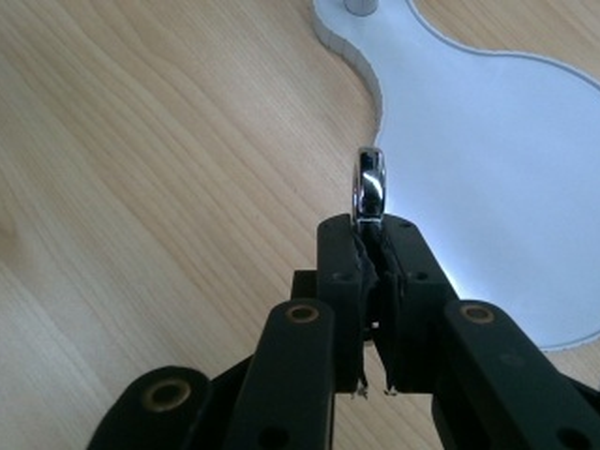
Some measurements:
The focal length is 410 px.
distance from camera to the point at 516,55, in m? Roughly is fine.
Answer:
0.23 metres
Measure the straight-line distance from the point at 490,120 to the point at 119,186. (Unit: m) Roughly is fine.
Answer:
0.21 metres
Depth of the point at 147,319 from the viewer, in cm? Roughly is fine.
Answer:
22 centimetres
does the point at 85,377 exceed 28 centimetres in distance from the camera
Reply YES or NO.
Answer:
NO
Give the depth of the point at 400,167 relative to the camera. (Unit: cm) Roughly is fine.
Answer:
22 centimetres
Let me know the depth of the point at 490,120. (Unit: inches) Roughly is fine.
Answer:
9 inches
